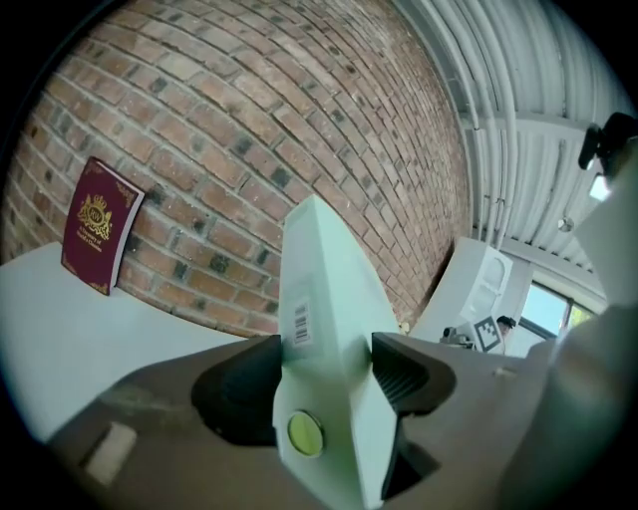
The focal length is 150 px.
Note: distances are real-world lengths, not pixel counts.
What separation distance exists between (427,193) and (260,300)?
849 mm

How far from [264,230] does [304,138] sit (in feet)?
0.769

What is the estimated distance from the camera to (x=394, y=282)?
707 millimetres

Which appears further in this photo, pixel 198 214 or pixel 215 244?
pixel 215 244

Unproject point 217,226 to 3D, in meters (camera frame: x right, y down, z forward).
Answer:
(-0.215, -0.064, 0.271)

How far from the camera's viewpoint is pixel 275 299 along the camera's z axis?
394 mm

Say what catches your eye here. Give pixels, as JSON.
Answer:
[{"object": "red book", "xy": [99, 226]}]

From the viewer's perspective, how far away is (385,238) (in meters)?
0.553

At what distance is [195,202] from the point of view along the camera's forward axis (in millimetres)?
233

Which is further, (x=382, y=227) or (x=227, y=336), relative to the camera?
(x=382, y=227)

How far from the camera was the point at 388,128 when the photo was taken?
39.4 cm

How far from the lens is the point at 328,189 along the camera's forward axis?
37.1 cm

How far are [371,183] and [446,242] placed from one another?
3.301ft

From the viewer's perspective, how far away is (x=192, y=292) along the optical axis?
10.80 inches

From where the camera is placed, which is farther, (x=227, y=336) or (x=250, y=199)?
(x=227, y=336)

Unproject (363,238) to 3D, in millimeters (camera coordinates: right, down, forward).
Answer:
(137, -65, 492)

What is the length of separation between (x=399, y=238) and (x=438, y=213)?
440mm

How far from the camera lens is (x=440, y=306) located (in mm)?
933
